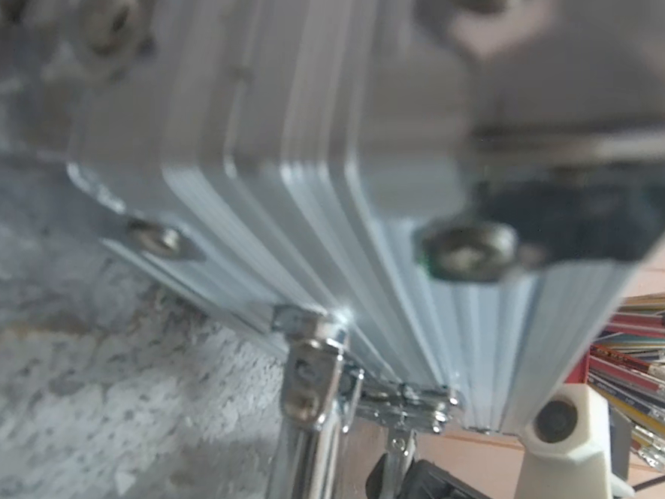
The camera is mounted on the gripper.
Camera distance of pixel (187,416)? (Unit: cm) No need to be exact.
Approx. 9 centimeters.

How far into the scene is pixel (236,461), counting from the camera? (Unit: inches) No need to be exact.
Approx. 4 inches.

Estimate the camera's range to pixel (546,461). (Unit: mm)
Approx. 224 millimeters.

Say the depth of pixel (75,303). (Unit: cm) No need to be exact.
Approx. 6 centimeters.

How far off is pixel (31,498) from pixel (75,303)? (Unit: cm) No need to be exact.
Approx. 2 centimeters.

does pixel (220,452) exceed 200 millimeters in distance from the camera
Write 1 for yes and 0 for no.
0

